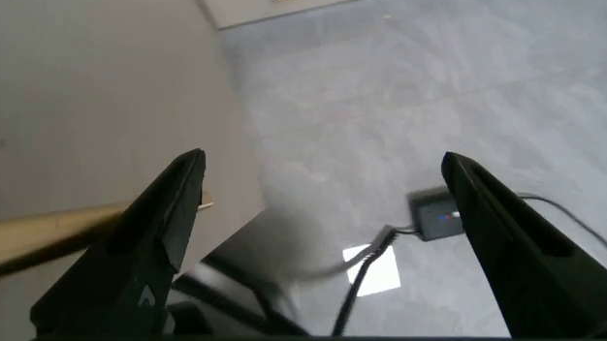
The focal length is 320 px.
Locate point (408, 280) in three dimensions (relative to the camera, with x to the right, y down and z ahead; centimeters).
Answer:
(23.9, 25.1, 72.4)

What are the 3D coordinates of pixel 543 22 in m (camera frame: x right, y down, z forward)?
(0.569, -0.351, 0.747)

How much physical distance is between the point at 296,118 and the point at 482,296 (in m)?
0.59

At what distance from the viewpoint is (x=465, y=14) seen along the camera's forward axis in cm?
77.5

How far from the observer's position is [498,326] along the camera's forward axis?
713 mm

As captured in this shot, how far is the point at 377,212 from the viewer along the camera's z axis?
736 millimetres

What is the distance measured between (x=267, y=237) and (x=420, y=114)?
461 mm

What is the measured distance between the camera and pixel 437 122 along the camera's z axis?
0.74 metres

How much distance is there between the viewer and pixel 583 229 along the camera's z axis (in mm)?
712

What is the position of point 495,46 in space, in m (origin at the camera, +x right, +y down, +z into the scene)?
(0.459, -0.295, 0.752)

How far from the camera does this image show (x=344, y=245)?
0.74 m

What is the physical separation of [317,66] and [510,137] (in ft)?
1.57

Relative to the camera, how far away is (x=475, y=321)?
71.4 cm

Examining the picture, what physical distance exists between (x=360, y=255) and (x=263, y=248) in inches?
8.87

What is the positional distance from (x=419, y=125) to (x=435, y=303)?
1.342 ft

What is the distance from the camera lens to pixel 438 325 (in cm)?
71.5

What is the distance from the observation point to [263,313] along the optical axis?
1.706ft

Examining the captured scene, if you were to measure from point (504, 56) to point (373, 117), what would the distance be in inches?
13.55
